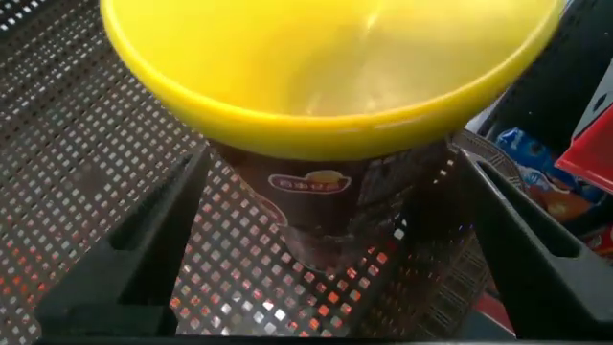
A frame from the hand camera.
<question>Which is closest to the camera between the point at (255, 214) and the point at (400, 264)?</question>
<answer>The point at (400, 264)</answer>
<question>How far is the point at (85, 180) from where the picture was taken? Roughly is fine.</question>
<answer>0.28 metres</answer>
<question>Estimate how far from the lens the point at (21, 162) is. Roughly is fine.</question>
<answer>0.30 metres</answer>
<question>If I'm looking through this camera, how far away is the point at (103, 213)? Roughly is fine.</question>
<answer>0.27 metres</answer>
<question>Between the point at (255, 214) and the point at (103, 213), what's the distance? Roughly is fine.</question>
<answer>0.14 metres</answer>
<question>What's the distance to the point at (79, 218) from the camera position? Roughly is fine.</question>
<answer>0.27 metres</answer>
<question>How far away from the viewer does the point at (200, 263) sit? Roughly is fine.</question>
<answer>0.24 metres</answer>
